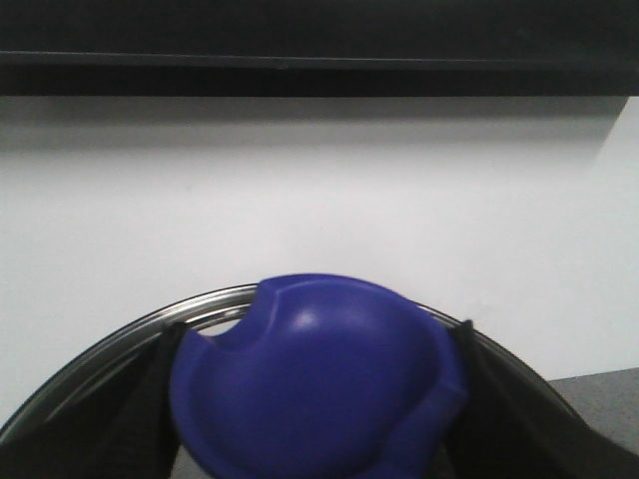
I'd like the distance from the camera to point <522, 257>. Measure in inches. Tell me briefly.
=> In this image, the depth of point <522, 257> is roughly 17.7 in.
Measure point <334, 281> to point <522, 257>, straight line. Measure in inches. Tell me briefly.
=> The estimated distance from point <522, 257> to point <334, 281> is 14.9 in.
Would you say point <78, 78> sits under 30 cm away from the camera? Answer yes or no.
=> yes
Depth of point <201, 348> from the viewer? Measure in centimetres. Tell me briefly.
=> Seen from the camera, point <201, 348> lies at a depth of 10.3 cm.
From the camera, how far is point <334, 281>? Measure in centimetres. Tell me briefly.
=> Relative to the camera, point <334, 281> sits at a depth of 11.8 cm.
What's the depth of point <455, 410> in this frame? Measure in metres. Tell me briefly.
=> From where the picture was taken, point <455, 410> is about 0.098 m away.
